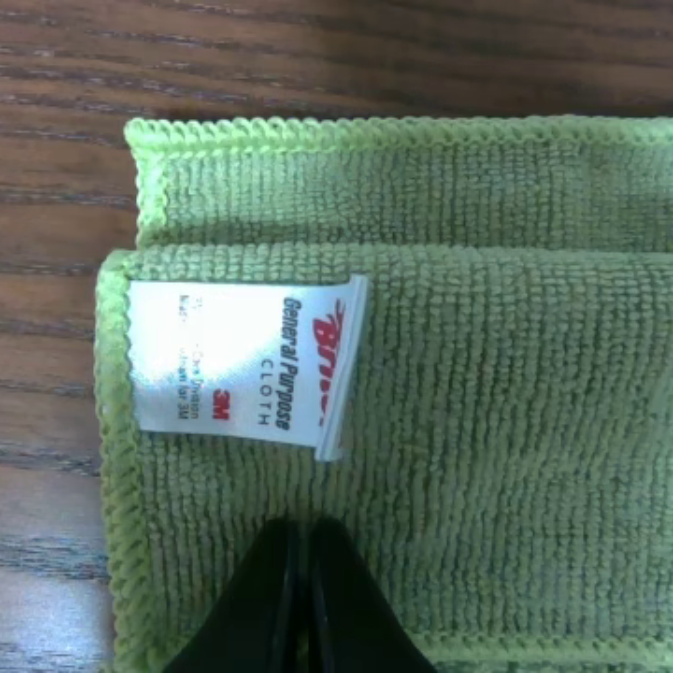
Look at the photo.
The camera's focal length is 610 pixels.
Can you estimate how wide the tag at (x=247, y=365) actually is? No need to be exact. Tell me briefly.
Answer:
2cm wide.
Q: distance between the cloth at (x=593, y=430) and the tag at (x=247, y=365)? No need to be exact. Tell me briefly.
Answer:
I get 5cm.
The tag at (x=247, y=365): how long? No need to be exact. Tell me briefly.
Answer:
Somewhere around 3cm.
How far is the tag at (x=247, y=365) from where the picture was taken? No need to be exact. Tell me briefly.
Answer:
It's roughly 9cm from the lens.
